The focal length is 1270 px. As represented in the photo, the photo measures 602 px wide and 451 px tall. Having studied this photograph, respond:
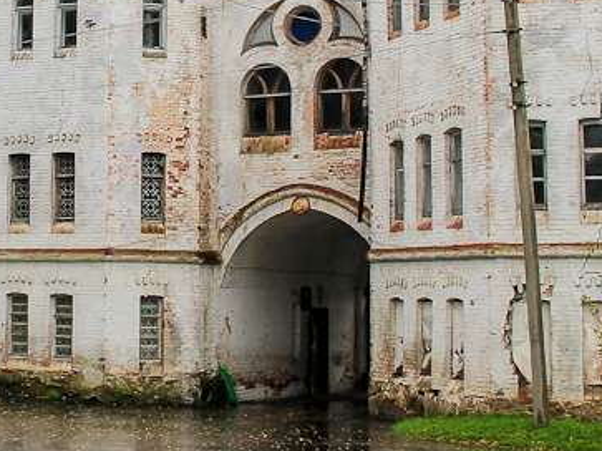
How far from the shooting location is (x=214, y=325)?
90.2 ft

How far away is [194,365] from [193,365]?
0.05 meters

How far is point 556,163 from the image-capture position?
22.1 meters

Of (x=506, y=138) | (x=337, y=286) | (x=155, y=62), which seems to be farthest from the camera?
(x=337, y=286)

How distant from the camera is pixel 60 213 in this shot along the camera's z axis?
27.0 m

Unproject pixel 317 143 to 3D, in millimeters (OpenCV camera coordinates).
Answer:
(335, -1753, 27296)

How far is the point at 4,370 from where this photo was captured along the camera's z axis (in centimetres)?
2689

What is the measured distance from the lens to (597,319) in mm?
21817

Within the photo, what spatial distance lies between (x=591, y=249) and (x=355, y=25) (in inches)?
316

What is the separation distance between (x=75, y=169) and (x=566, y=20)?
414 inches

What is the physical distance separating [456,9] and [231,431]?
336 inches

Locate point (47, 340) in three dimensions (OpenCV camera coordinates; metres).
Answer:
(-5.36, 2.45, 26.74)

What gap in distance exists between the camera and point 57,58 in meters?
26.9

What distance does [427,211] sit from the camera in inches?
949

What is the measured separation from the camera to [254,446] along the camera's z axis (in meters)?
19.8

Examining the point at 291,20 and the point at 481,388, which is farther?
the point at 291,20

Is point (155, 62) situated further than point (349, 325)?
No

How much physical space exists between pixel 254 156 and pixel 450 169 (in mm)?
5744

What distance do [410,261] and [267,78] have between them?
20.3 feet

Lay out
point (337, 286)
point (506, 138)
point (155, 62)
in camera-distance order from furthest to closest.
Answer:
point (337, 286) → point (155, 62) → point (506, 138)

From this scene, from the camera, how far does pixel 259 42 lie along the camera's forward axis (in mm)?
27918

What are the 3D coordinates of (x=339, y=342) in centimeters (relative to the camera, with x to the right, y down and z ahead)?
(88, 283, 3170)
